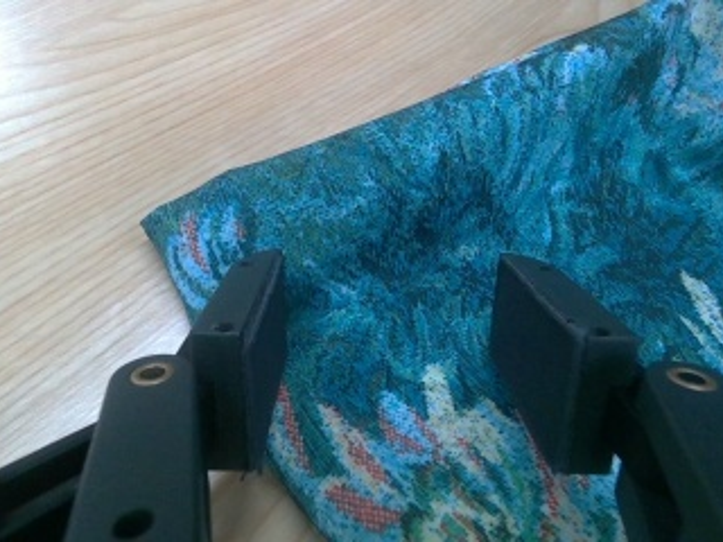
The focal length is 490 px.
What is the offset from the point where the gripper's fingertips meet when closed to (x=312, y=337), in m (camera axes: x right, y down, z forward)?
(-0.015, 0.006, -0.018)

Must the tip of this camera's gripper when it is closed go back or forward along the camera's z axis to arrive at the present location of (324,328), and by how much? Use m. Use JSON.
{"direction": "back", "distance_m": 0.017}

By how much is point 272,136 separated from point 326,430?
0.089 meters

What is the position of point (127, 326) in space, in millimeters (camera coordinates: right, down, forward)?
(-53, 12, 108)

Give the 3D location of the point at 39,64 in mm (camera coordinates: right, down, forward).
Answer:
(-94, -60, 138)

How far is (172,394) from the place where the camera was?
64 millimetres

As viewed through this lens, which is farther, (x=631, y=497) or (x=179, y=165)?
(x=179, y=165)

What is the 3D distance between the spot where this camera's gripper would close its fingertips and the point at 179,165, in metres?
0.068

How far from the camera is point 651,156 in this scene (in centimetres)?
14.0

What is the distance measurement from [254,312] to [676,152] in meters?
0.130

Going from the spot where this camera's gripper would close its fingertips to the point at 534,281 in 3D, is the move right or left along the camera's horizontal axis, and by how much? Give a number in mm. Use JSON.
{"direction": "right", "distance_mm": 25}

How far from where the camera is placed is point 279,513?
97 mm

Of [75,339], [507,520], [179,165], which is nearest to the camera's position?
[507,520]

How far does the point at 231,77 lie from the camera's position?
0.149 metres

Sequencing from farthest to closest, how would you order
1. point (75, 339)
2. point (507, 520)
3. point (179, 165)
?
point (179, 165), point (75, 339), point (507, 520)

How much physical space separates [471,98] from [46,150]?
109mm

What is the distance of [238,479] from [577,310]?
72 millimetres

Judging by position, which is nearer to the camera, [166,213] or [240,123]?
[166,213]

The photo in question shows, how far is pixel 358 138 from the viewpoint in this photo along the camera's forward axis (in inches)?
4.14

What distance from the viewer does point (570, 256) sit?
11.9 cm

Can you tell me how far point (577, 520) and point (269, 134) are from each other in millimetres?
119

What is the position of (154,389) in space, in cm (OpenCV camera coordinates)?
(-2.8, 1.6, 6.4)

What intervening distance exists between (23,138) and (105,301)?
54 millimetres

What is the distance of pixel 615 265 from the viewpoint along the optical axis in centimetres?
12.0

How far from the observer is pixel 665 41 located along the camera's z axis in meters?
0.132

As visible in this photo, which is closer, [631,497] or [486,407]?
[631,497]

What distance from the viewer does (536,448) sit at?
9.0 cm
